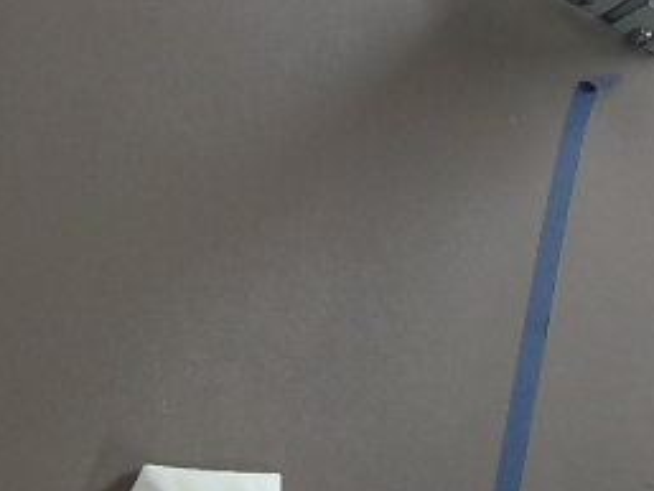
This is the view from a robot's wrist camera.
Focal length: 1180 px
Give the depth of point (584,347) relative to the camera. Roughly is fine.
42 centimeters
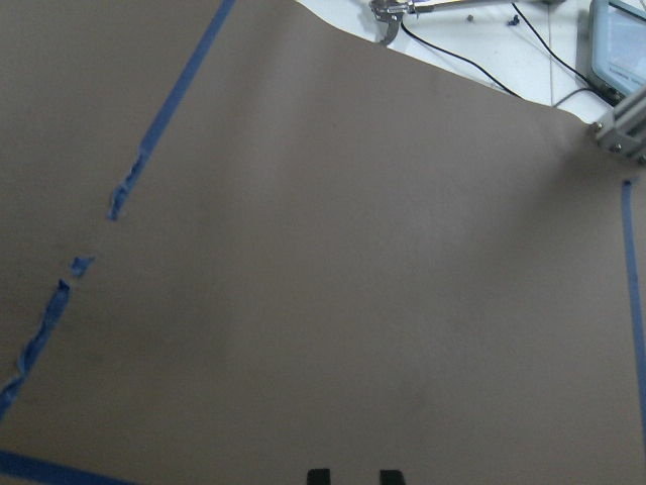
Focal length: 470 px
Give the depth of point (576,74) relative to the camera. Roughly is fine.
55 centimeters
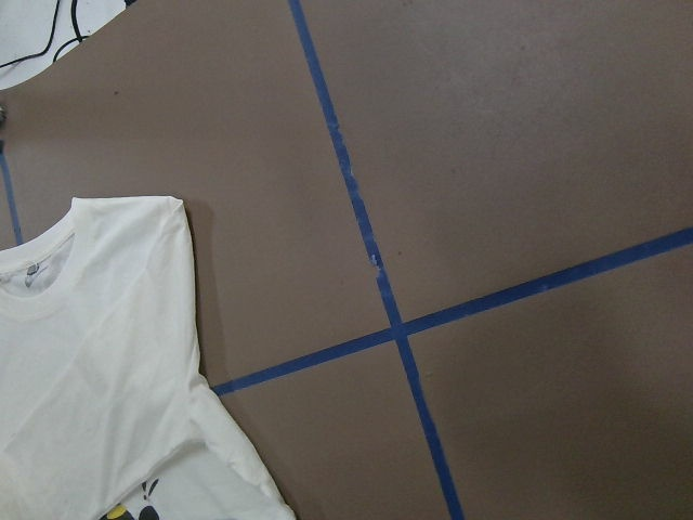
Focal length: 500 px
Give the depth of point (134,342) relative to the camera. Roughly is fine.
49 centimeters
